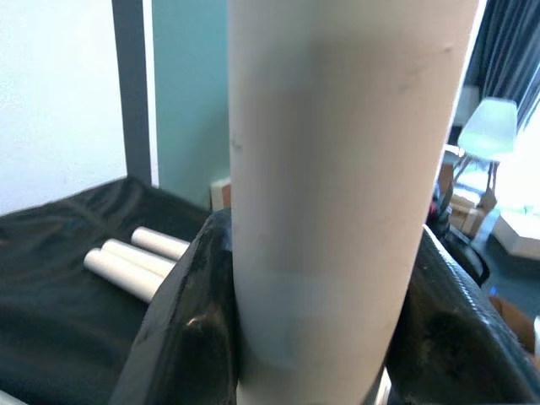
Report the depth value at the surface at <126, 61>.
About 0.668 metres.
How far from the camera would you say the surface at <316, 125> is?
About 0.055 metres.
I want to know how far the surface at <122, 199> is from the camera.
About 0.628 metres.
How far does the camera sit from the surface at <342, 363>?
About 0.060 metres.
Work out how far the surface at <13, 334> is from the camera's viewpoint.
About 0.330 metres.
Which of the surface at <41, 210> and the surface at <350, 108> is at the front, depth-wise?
The surface at <350, 108>.
